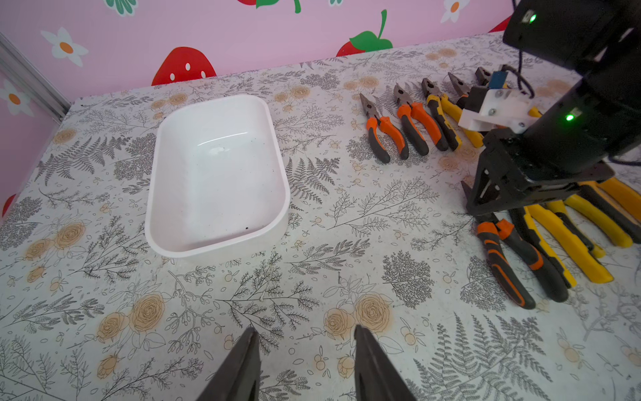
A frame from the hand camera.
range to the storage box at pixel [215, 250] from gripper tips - 6 inches
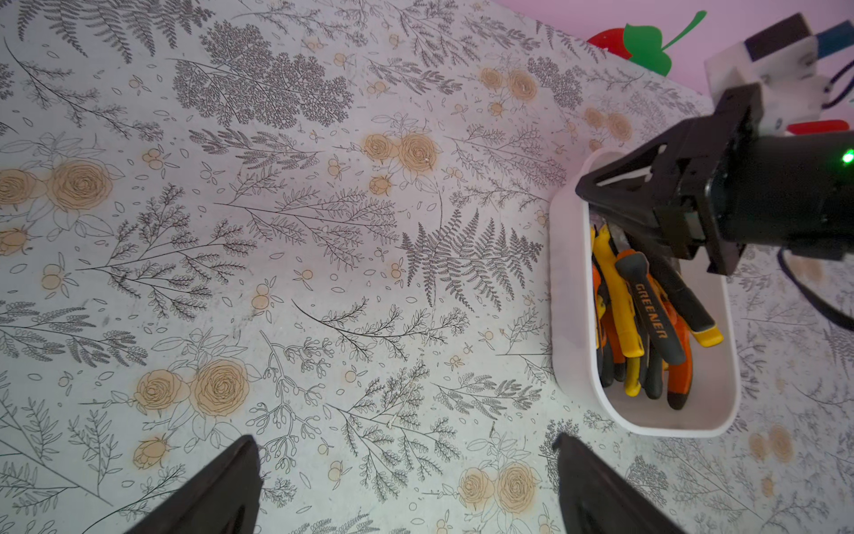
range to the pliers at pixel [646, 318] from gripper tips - 10 inches
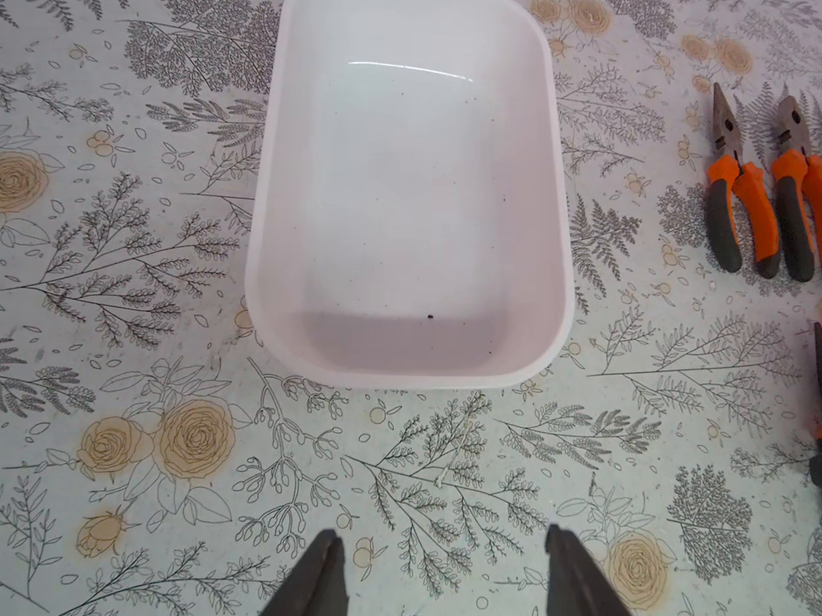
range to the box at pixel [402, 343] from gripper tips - 7 inches
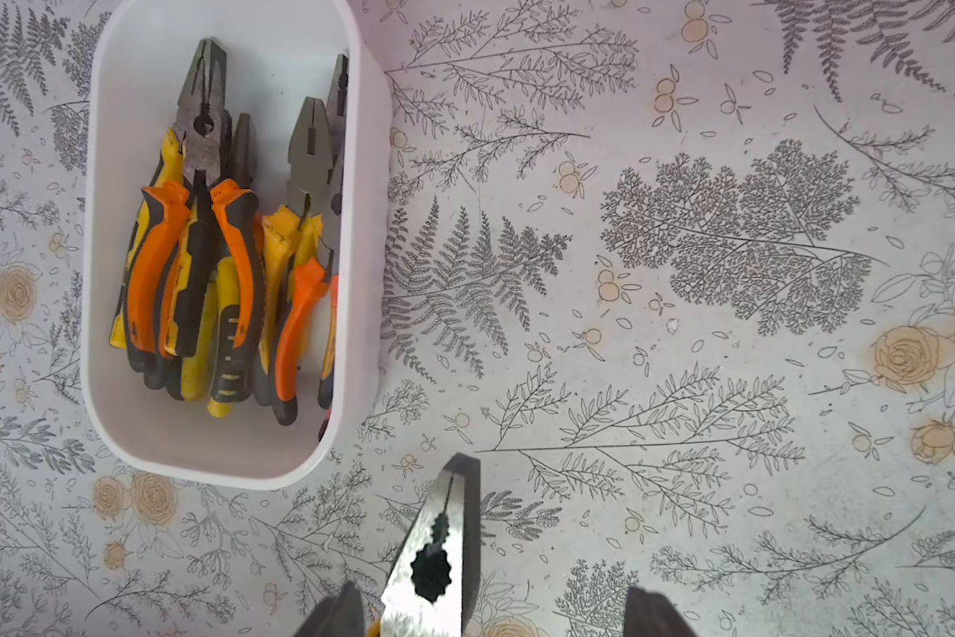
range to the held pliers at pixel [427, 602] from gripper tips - 2 inches
